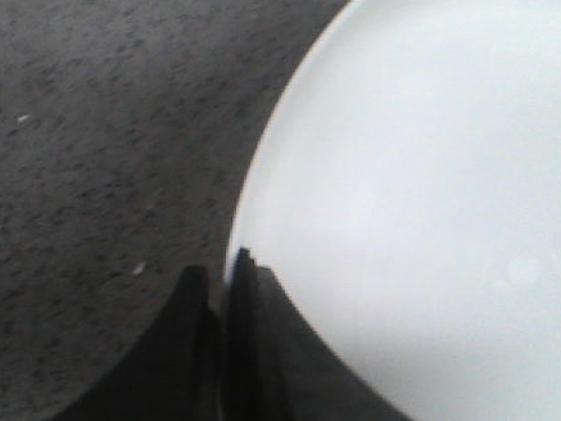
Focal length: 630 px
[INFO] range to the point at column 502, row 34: 185 mm
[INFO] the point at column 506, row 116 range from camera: 185 mm
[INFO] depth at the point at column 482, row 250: 183 mm
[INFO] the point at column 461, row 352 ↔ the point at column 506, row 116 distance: 68 mm
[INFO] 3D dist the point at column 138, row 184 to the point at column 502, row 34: 125 mm
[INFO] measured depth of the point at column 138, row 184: 216 mm
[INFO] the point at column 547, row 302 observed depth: 191 mm
